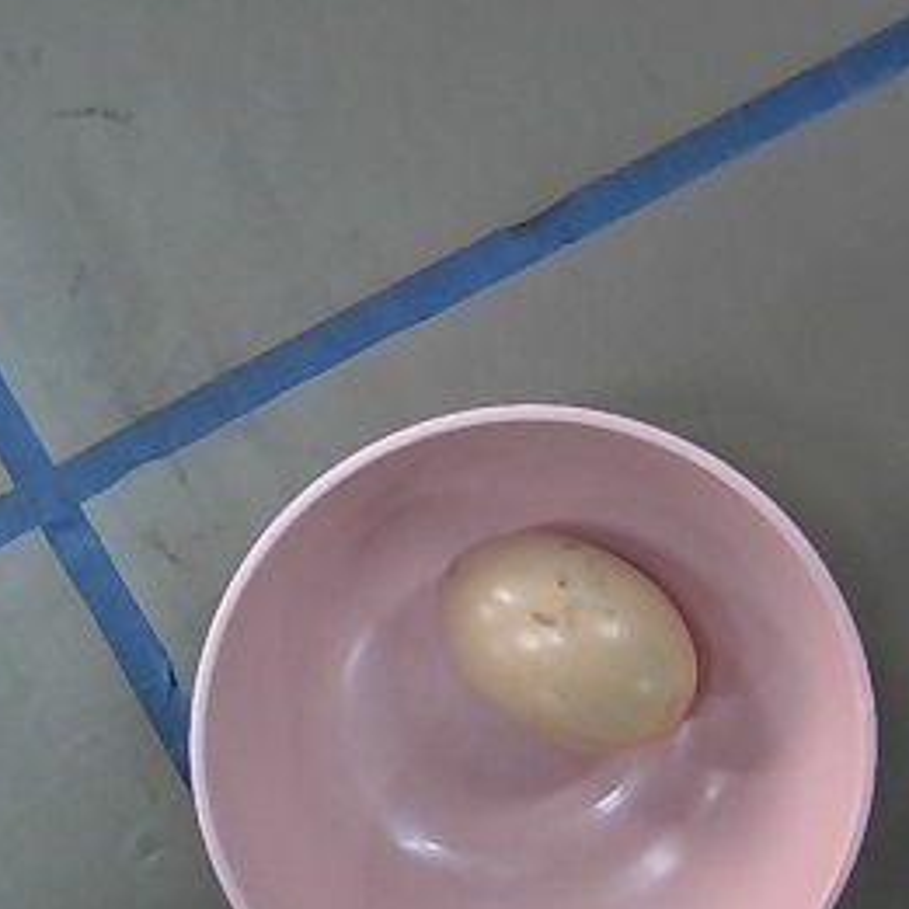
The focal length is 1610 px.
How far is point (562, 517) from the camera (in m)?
0.308
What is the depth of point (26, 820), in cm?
33.9
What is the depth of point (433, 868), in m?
0.321
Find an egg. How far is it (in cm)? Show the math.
Location: (558, 628)
Endpoints: (458, 560), (682, 720)
Size in pixels = √((682 - 458)² + (720 - 560)²) = 275 px
Real size ≈ 5.3 cm
Distance from the camera = focal length · real size / size in pixels = 1610 · 5.3 / 275 = 31.0 cm
